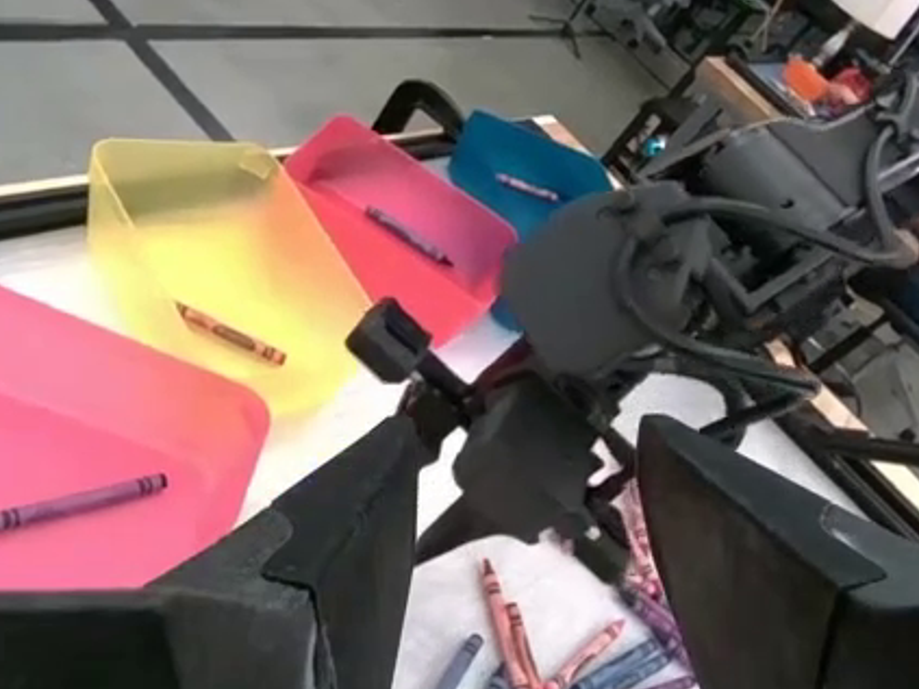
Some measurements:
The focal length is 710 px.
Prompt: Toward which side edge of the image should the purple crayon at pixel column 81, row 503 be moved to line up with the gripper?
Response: Right.

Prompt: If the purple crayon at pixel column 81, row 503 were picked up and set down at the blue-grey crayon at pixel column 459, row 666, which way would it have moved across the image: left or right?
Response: Right.

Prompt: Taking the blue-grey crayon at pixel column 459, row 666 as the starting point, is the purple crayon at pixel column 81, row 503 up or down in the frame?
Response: Up.

